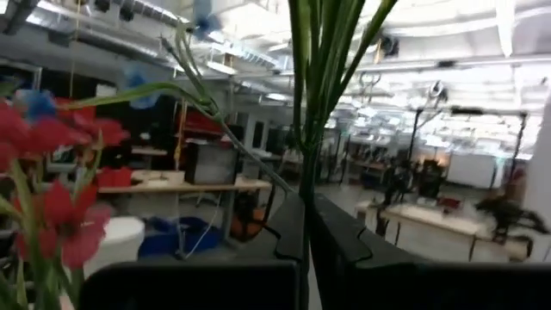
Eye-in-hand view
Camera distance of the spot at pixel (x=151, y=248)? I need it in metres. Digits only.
2.41
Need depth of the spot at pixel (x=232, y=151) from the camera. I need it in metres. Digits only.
2.75
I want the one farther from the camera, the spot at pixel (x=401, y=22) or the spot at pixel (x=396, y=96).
spot at pixel (x=396, y=96)
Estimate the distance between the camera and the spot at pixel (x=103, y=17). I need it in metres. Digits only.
3.80
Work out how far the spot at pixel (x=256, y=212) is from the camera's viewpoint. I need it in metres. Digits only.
3.38
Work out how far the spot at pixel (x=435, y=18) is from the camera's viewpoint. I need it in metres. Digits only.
3.19
